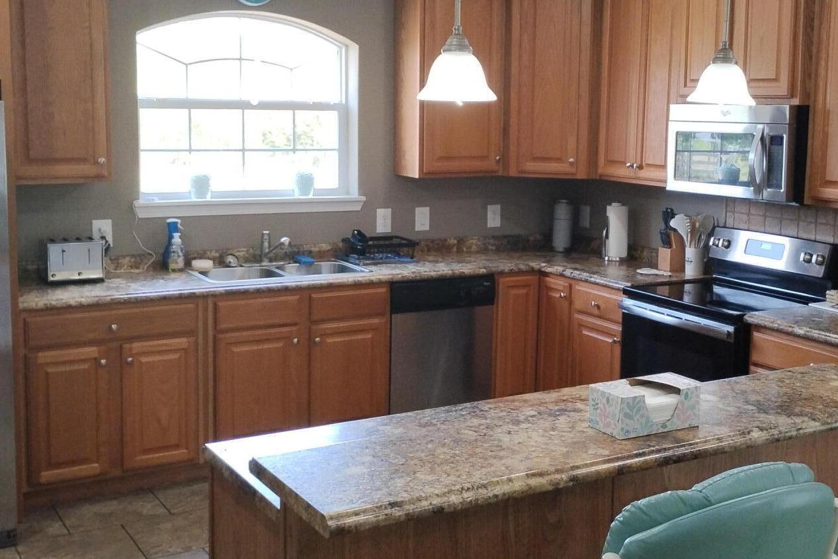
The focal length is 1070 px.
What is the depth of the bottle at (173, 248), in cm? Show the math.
Endpoints: (173, 218), (173, 272)
True size ≈ 26.1 cm
Size in pixels = 272 - 218 = 54 px
Distance from the camera = focal length · true size / size in pixels = 1070 · 26.1 / 54 = 517.2 cm
